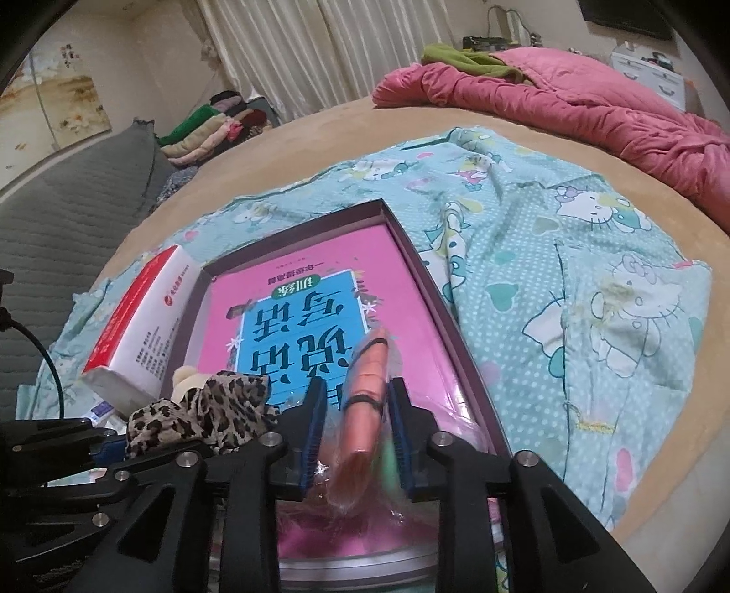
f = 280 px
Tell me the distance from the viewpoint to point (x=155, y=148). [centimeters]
118.2 cm.
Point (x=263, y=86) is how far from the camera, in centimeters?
181.8 cm.
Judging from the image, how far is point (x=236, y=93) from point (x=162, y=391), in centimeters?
275.6 cm.
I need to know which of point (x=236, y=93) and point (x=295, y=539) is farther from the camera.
Point (x=236, y=93).
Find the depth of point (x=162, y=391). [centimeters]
19.1 cm.
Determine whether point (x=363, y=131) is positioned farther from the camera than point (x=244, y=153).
No.
